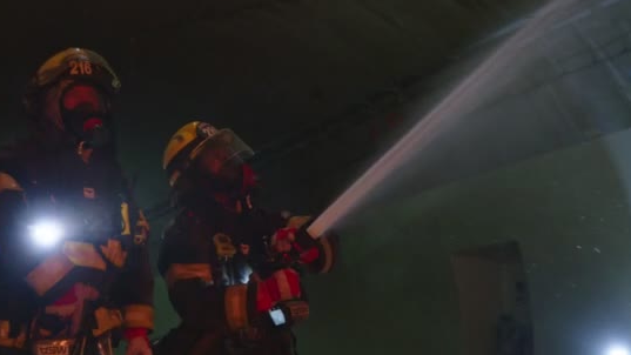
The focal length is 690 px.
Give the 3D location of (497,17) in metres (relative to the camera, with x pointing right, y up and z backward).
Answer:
(1.21, 1.06, -4.56)

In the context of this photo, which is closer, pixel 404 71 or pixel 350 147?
pixel 404 71

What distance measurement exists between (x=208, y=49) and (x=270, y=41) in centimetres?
55

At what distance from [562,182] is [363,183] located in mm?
1596

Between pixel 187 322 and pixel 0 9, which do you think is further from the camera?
pixel 0 9

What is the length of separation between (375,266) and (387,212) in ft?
1.65

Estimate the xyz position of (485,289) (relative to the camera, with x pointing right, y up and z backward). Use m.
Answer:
(1.32, -0.87, -5.30)

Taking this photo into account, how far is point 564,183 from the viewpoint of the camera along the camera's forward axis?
14.6ft

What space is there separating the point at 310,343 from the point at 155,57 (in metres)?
3.12

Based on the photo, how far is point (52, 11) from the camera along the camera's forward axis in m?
5.01

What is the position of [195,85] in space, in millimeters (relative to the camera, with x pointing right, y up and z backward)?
(-1091, 840, -6234)

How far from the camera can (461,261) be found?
530 centimetres

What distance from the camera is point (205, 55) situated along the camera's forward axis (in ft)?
18.8

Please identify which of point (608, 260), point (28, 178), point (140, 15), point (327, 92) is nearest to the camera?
point (28, 178)

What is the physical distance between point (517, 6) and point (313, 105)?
7.72ft

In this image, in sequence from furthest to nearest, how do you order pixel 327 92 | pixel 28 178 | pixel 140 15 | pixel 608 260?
pixel 327 92 > pixel 140 15 > pixel 608 260 > pixel 28 178

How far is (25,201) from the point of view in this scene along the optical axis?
3.15 meters

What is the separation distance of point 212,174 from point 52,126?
1.00 metres

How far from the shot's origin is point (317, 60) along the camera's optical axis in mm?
5632

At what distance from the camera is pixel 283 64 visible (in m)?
5.77

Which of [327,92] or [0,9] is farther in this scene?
[327,92]

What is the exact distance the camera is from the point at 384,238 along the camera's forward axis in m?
5.88

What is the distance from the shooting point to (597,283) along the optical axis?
4258 mm
